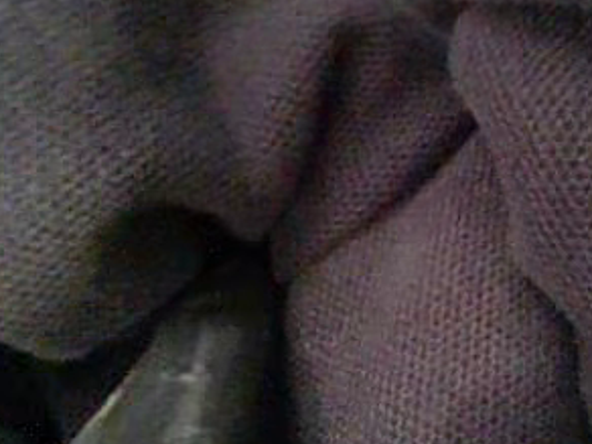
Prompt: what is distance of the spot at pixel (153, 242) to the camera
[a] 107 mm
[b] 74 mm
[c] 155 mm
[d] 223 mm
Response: [b]

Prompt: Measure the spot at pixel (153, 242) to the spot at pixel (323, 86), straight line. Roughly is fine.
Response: 21 mm

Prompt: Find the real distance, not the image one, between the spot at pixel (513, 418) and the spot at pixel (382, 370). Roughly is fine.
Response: 12 mm

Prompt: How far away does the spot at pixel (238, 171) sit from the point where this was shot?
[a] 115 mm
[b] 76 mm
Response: [b]

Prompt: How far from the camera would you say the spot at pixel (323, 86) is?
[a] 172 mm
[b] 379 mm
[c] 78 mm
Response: [c]

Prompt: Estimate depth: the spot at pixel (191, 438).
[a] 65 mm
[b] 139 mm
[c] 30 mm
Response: [a]

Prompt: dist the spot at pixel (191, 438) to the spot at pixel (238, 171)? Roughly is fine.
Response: 24 mm

